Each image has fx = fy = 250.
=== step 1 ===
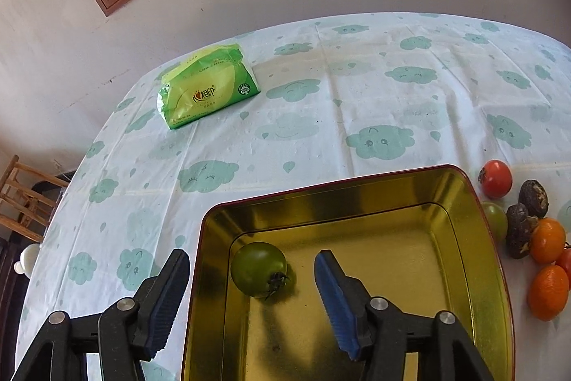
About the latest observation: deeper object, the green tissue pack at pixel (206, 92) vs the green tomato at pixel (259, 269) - The green tissue pack.
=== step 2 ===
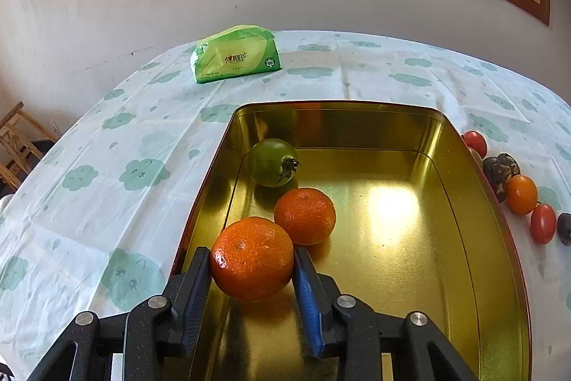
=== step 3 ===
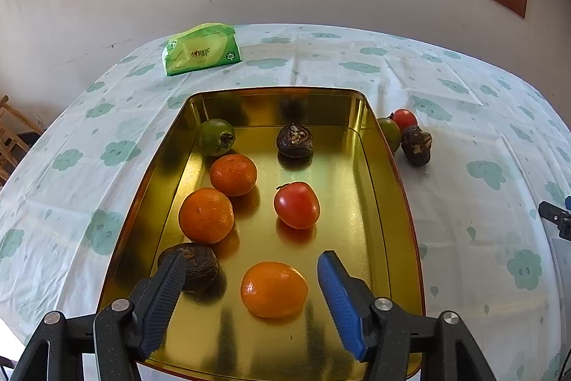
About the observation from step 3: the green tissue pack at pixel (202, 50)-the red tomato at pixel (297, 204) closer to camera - The red tomato.
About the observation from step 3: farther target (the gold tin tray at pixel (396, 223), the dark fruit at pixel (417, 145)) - The dark fruit.
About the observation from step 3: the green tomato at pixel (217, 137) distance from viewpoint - 22.3cm.
